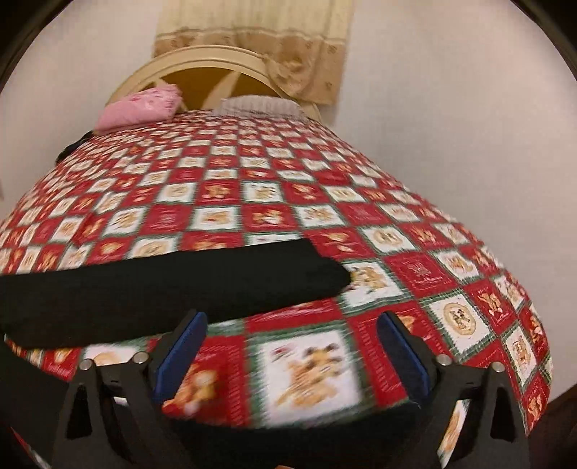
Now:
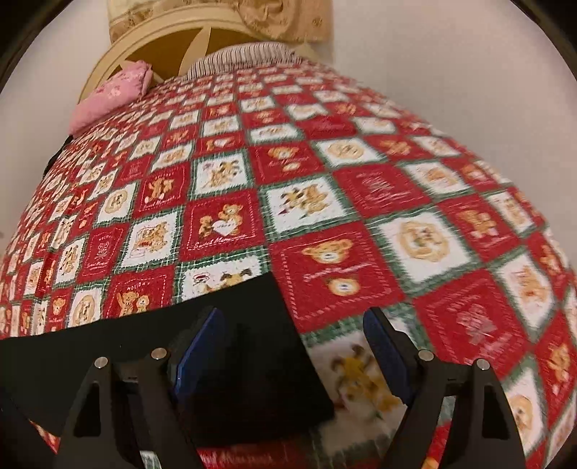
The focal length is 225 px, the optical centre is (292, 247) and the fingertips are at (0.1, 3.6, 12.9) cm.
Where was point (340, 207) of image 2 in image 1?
[341, 220]
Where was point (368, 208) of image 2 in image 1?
[356, 222]
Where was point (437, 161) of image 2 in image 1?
[402, 205]
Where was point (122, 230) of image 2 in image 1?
[187, 209]
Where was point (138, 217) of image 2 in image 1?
[201, 204]
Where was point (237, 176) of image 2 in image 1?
[276, 196]
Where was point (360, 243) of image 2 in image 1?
[352, 235]
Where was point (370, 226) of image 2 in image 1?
[357, 229]
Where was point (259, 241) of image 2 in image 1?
[296, 228]
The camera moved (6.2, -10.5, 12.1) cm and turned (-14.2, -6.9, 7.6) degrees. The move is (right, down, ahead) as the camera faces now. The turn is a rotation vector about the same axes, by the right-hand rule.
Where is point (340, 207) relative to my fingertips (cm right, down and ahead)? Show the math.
Same point in image 1: (341, 220)
Lens distortion: small
Corrected for the turn = (341, 220) rotated by (14.2, 6.9, -7.6) degrees = (366, 149)
Parallax in y = 149 − 207 = -58 px
Pixels from centre = 149 − 247 = -98 px
Depth = (focal length × move down − pixels from centre × move ahead) / parallax = (225 × (-10.5) − (-98) × 12.1) / (-58) = (-2362.5 − (-1185.8)) / (-58) = -1176.7 / (-58) = 20.3 cm
Right of the camera ≈ 4.5 cm
Down from the camera ≈ -3.7 cm
From the fingertips = (right, down, depth) − fingertips = (4.5, -3.7, 20.3) − (0.1, 3.6, 12.9) = (4.4, -7.3, 7.4) cm
Would closing now pinch that exact spot? no
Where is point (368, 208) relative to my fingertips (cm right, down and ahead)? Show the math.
Same point in image 1: (356, 222)
Lens distortion: small
Corrected for the turn = (356, 222) rotated by (14.2, 6.9, -7.6) degrees = (384, 149)
Parallax in y = 149 − 208 = -59 px
Pixels from centre = 149 − 247 = -98 px
Depth = (focal length × move down − pixels from centre × move ahead) / parallax = (225 × (-10.5) − (-98) × 12.1) / (-59) = (-2362.5 − (-1185.8)) / (-59) = -1176.7 / (-59) = 19.9 cm
Right of the camera ≈ 7.1 cm
Down from the camera ≈ -3.6 cm
From the fingertips = (right, down, depth) − fingertips = (7.1, -3.6, 19.9) − (0.1, 3.6, 12.9) = (7.0, -7.2, 7.0) cm
Would closing now pinch that exact spot? no
